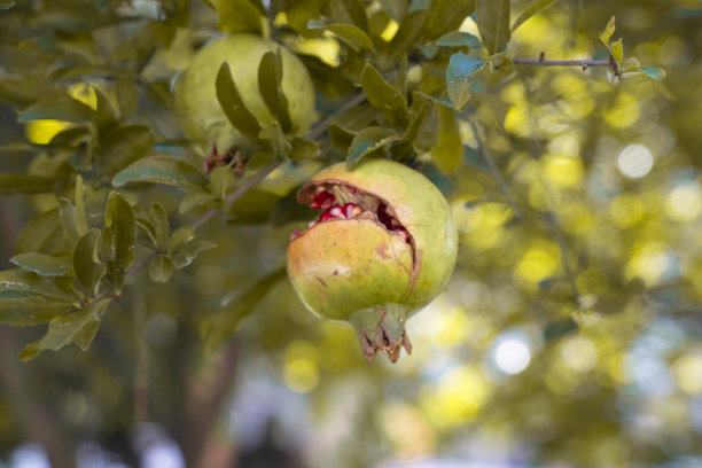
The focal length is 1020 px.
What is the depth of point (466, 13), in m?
0.540
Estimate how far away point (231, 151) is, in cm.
55.6
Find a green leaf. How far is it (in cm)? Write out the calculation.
Position in the image: (118, 239)
Edges: (117, 293), (118, 194)
Span in the image = √((118 − 117)² + (293 − 194)²) = 99 px
Physical span ≈ 4.9 cm
Depth = focal length × physical span / span in the image = 1020 × 4.9 / 99 = 50.5 cm
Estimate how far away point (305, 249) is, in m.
0.492
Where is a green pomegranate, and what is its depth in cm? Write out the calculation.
Position in the image: (372, 249)
Edges: (367, 359), (379, 160)
Span in the image = √((379 − 367)² + (359 − 160)²) = 199 px
Physical span ≈ 9.7 cm
Depth = focal length × physical span / span in the image = 1020 × 9.7 / 199 = 49.7 cm
